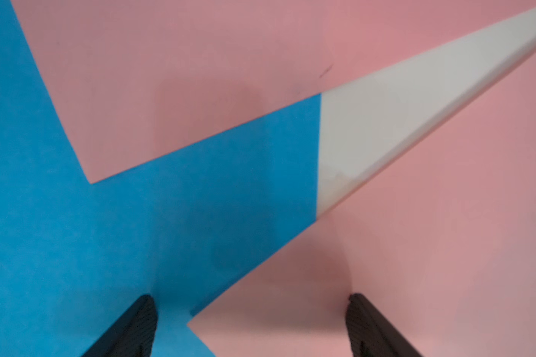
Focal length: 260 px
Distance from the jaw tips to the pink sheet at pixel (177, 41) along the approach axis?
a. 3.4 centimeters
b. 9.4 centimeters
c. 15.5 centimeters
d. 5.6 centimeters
a
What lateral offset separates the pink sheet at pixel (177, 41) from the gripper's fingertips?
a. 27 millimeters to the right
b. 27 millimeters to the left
b
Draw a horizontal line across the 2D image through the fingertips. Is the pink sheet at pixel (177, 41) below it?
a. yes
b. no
b
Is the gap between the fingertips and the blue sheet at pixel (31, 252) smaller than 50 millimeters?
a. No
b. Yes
a
